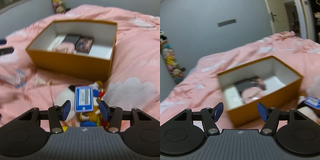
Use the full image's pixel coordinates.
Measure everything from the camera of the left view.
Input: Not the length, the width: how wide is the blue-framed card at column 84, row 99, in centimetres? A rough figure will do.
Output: 4 centimetres.
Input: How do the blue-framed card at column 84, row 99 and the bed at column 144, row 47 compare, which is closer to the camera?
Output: The blue-framed card.
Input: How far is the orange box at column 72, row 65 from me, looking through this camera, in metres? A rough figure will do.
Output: 0.27 metres.
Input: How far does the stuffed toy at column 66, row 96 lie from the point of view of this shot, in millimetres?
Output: 229 millimetres.
